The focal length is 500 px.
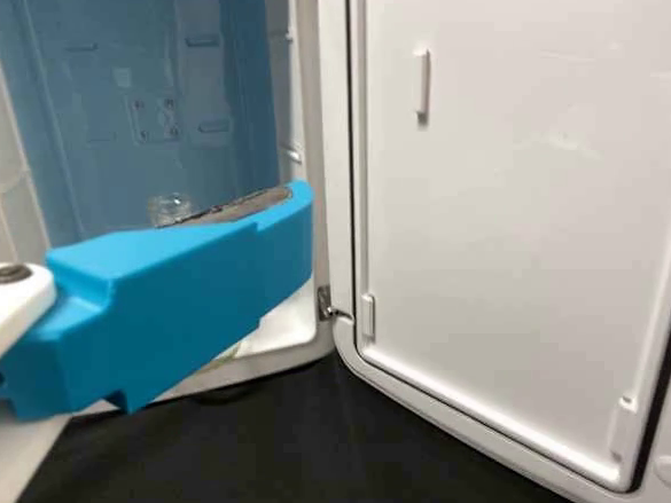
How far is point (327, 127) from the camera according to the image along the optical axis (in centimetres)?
36.6

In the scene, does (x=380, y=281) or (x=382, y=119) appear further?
(x=380, y=281)

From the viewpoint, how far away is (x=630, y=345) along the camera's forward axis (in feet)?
0.843

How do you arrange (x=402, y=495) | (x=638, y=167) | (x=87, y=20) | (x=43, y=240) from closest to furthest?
(x=638, y=167), (x=402, y=495), (x=43, y=240), (x=87, y=20)

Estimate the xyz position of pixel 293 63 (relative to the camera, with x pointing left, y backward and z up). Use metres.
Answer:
(0.031, -0.367, 0.137)

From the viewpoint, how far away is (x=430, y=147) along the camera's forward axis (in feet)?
1.023

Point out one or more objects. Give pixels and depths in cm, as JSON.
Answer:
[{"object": "flask", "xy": [170, 206], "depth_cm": 36.7}]

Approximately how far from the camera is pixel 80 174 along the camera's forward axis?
512 mm

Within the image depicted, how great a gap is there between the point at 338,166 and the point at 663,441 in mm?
253

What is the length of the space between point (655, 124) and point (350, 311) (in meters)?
0.245

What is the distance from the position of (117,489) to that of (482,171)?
31.3 cm

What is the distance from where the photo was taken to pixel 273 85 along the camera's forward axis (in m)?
0.423

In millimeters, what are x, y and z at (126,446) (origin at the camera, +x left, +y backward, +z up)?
(156, -371, -146)

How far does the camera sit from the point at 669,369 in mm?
246

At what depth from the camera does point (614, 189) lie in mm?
243

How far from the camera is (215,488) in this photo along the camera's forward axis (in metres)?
0.331

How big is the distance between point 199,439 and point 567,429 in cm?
25.3

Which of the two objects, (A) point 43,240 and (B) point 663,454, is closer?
(B) point 663,454
